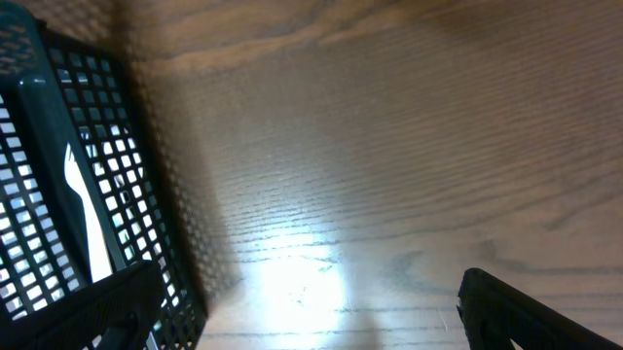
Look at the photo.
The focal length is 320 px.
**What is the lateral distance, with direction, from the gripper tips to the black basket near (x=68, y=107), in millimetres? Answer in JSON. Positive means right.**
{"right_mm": -145}

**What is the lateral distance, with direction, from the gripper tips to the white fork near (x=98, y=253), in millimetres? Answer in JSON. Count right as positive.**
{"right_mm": -197}

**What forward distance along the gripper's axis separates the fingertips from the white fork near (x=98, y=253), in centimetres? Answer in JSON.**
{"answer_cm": 16.2}

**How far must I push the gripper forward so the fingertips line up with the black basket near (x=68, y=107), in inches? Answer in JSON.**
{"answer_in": 4.5}

